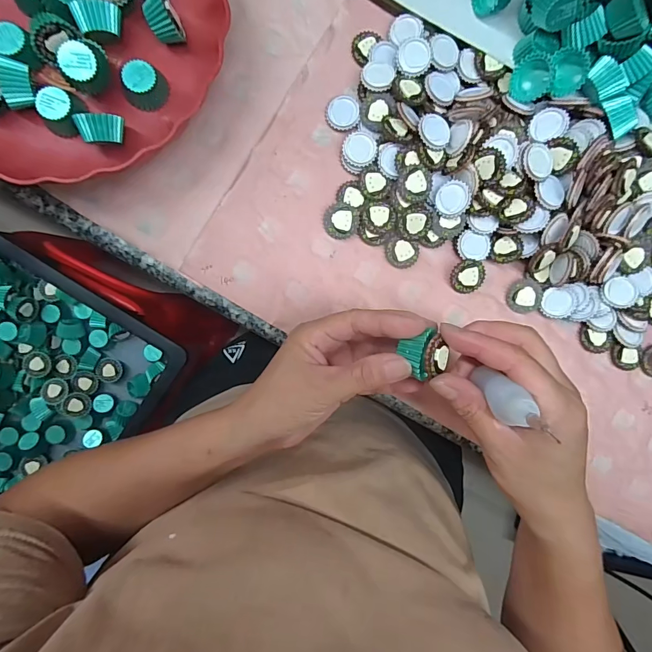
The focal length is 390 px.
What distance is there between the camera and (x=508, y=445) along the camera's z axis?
23.2 centimetres

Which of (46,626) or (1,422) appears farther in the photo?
(1,422)

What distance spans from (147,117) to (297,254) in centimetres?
16.4

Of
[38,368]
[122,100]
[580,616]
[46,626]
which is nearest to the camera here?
[46,626]

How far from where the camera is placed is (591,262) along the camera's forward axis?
0.319 meters

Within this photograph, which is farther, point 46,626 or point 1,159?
point 1,159

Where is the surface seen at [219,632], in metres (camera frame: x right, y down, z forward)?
(-0.048, 0.139, 0.178)

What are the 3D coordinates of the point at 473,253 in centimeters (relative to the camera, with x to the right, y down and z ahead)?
(12.3, -6.0, 32.7)

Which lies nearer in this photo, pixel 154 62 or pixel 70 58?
pixel 70 58

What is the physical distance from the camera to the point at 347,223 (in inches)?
12.60

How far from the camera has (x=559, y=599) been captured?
26.0 cm

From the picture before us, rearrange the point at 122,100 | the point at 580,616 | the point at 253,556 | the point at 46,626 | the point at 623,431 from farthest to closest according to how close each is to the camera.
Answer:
1. the point at 623,431
2. the point at 122,100
3. the point at 580,616
4. the point at 253,556
5. the point at 46,626

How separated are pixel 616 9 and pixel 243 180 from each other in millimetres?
305

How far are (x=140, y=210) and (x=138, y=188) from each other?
0.018 m

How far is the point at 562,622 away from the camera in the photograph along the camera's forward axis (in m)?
0.261

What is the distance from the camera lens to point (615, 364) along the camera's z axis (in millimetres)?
350

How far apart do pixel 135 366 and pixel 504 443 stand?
487 millimetres

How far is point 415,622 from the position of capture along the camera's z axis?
22.1 cm

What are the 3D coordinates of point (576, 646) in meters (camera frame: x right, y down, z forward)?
(0.167, 0.214, 0.263)

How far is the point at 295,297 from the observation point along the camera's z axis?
1.062ft

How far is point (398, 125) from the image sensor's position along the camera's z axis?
310 millimetres

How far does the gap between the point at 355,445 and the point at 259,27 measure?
36.2 centimetres

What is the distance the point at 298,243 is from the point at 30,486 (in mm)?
269
